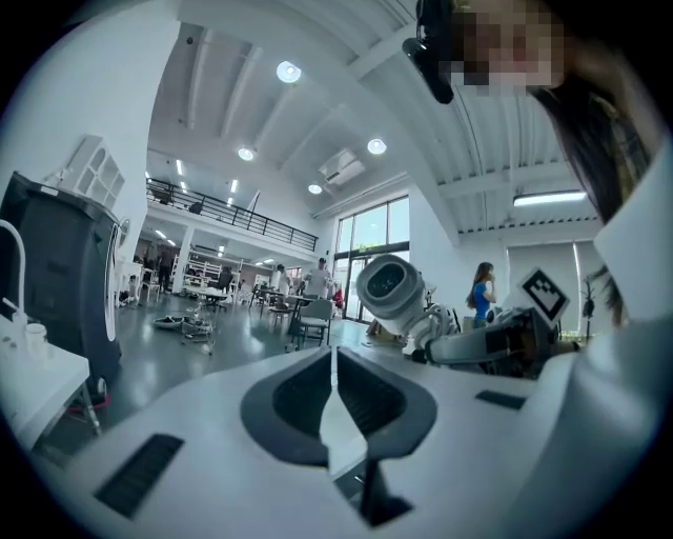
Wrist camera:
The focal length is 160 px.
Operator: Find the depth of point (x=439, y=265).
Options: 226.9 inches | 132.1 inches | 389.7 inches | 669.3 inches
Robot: 132.1 inches
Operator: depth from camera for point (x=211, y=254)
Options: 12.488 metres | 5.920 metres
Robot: 5.920 metres
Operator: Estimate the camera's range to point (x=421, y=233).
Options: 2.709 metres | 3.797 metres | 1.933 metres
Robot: 3.797 metres
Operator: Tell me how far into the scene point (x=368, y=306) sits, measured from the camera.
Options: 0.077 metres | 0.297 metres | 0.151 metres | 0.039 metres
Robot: 0.151 metres
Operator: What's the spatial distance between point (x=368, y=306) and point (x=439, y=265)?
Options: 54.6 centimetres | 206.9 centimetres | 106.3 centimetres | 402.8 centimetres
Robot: 402.8 centimetres
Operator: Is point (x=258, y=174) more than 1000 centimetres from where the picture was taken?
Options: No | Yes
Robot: No
